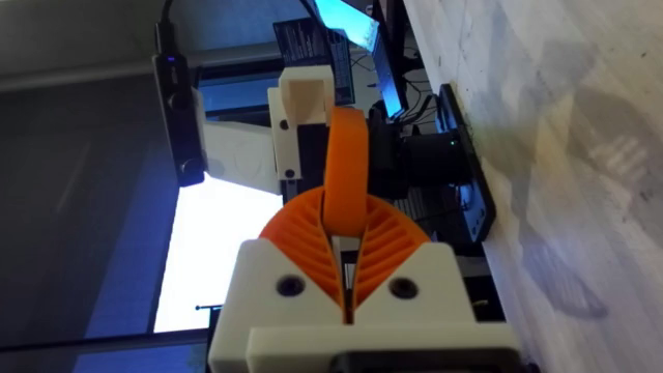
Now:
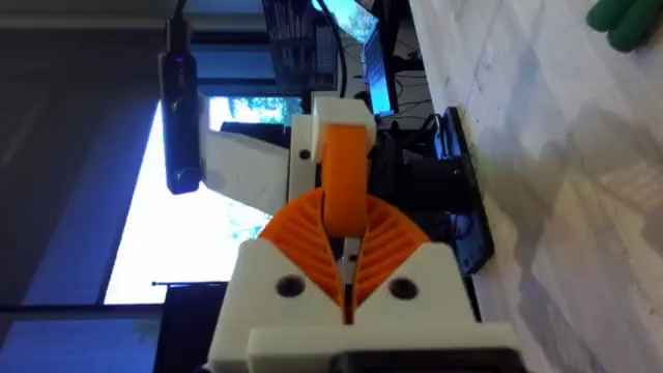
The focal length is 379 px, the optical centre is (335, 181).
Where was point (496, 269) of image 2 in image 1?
[500, 228]
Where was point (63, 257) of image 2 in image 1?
[114, 290]
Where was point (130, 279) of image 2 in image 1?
[176, 305]
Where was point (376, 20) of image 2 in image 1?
[377, 23]
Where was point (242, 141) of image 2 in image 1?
[234, 126]
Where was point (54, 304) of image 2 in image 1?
[109, 336]
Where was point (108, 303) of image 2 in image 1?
[157, 331]
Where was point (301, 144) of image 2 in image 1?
[279, 114]
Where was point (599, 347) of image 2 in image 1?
[589, 275]
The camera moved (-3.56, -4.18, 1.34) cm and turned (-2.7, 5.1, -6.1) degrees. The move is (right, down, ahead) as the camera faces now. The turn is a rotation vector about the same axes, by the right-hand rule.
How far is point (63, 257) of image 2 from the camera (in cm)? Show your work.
Match in image 1: (114, 290)
Lens distortion: small
With the camera's turn undone = (114, 290) rotated by (2.7, -5.1, 6.1) degrees = (59, 250)
Parallax in y = 250 - 257 = -7 px, too small to triangulate
Depth by eye: about 251.4 cm
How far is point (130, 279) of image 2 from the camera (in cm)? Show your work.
Match in image 1: (176, 305)
Lens distortion: small
With the camera's turn undone = (176, 305) rotated by (2.7, -5.1, 6.1) degrees = (125, 271)
Parallax in y = 271 - 279 = -8 px, too small to triangulate
Depth by eye: about 255.2 cm
